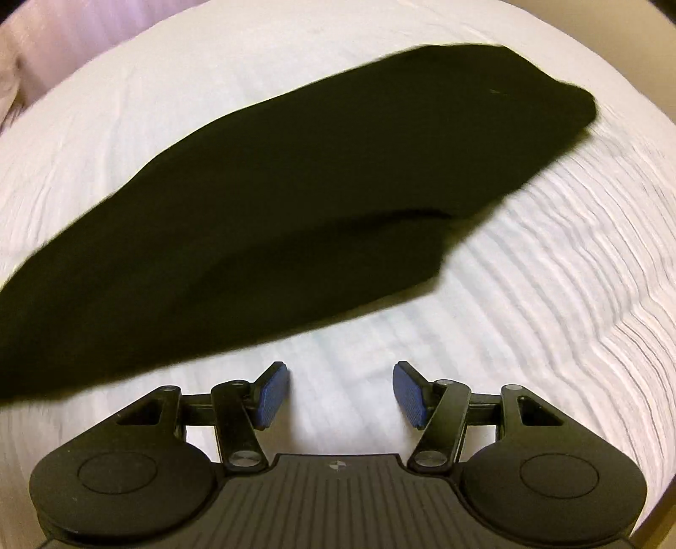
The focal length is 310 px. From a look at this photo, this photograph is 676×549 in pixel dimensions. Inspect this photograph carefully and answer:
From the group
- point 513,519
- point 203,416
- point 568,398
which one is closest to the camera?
point 513,519

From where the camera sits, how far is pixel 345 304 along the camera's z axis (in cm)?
18.0

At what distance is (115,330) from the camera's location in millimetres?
173

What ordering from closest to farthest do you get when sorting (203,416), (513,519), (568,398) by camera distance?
1. (513,519)
2. (203,416)
3. (568,398)

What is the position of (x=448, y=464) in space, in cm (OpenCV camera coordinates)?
(2.4, 3.8, 5.6)

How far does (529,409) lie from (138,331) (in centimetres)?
20.9

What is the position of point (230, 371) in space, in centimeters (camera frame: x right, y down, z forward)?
(-5.9, 4.8, 17.0)

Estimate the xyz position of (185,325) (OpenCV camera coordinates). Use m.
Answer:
(-0.090, 0.023, 0.177)

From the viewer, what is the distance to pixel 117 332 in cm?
17.3

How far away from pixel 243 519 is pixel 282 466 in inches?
0.63

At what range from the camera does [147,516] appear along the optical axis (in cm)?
3.7

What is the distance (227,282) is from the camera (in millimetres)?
184

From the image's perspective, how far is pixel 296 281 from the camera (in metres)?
0.18

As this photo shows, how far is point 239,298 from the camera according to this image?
18.2 centimetres

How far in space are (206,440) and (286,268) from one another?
10.7cm

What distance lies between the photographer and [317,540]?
3.9cm

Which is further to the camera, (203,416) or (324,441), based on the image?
(324,441)

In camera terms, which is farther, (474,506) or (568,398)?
(568,398)

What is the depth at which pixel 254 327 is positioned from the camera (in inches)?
7.00

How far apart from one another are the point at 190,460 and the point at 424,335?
0.474 feet

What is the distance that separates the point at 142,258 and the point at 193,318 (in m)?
0.07

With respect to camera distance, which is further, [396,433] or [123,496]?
[396,433]
